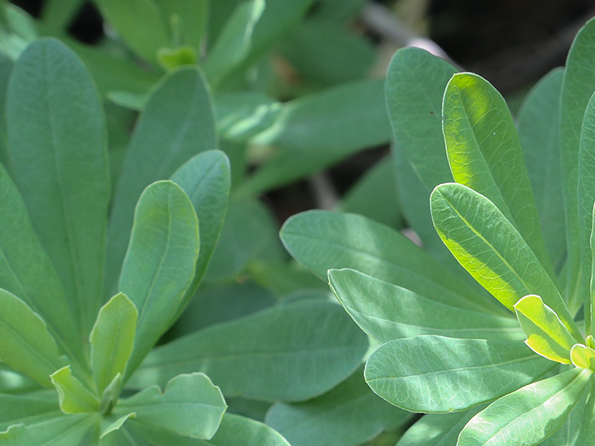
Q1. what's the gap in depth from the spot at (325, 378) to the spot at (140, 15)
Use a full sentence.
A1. Along the depth axis, the spot at (140, 15) lies beyond the spot at (325, 378) by 2.0 inches.

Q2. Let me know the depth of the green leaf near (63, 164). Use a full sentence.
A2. The image puts the green leaf near (63, 164) at a depth of 8.4 inches.

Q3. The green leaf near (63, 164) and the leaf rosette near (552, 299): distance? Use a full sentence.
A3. Taking depth into account, the green leaf near (63, 164) and the leaf rosette near (552, 299) are 3.8 inches apart.

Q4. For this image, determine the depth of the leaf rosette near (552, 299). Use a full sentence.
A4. The leaf rosette near (552, 299) is at a depth of 7.4 inches.

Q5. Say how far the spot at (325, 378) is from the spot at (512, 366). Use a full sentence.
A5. The distance of the spot at (325, 378) from the spot at (512, 366) is about 1.3 inches.

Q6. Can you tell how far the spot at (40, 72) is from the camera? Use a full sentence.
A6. In this image, the depth of the spot at (40, 72) is roughly 8.2 inches.

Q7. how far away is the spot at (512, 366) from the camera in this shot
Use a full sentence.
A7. The estimated depth of the spot at (512, 366) from the camera is 7.3 inches.

